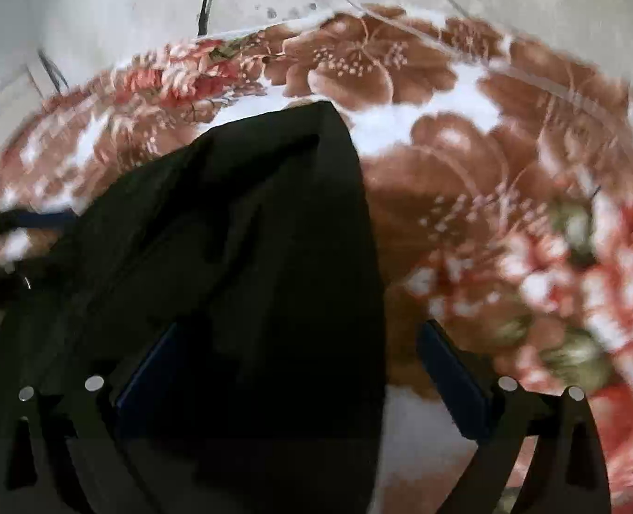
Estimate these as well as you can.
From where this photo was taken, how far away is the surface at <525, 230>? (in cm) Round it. Approximately 14 cm.
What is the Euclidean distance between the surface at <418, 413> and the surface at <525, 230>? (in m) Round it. Approximately 0.13 m.
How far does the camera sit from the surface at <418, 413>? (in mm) Approximately 104 mm.
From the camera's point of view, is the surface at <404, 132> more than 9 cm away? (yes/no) Yes.
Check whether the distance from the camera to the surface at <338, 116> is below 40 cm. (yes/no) Yes.
